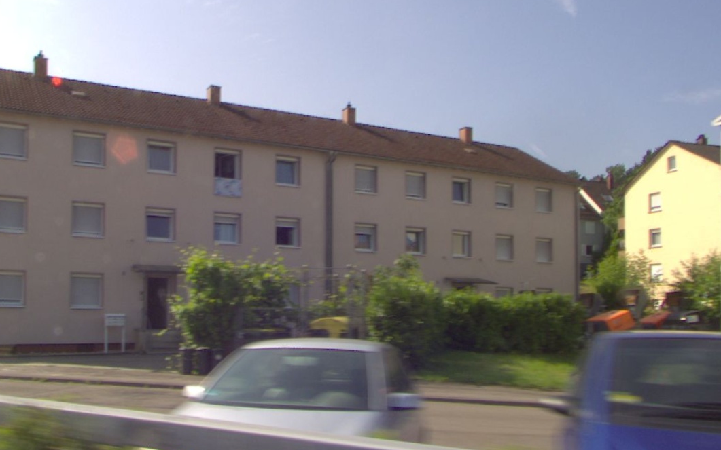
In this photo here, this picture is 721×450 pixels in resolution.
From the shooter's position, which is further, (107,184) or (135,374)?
(107,184)

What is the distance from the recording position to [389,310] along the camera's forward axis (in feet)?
55.5

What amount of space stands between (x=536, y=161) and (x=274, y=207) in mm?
19074

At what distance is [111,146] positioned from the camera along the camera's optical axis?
25.2 metres

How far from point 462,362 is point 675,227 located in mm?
42813

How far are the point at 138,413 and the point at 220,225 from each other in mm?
17063

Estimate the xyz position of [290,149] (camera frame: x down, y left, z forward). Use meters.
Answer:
(-3.18, 3.13, 29.56)

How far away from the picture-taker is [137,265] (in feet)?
81.9

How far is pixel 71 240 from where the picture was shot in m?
24.0

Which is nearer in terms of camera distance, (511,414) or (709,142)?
(511,414)

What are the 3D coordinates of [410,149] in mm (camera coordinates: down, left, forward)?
(-3656, -2442, 35316)

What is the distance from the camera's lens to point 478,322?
23563 mm

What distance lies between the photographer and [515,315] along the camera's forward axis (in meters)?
24.0

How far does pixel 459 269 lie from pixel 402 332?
58.4 feet

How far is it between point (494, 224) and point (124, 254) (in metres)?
19.3

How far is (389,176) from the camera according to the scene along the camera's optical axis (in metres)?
32.4

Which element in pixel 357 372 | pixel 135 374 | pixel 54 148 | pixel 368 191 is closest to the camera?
pixel 357 372

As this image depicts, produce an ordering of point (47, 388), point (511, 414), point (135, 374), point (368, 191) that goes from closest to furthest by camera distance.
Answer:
point (511, 414) < point (47, 388) < point (135, 374) < point (368, 191)

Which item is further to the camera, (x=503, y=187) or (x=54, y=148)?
(x=503, y=187)

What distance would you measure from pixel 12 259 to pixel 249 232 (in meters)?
9.56

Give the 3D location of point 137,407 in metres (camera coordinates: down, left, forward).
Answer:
(3.30, 4.19, 11.93)

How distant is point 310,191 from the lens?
29.9 m

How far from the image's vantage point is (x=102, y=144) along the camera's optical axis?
25.3 m
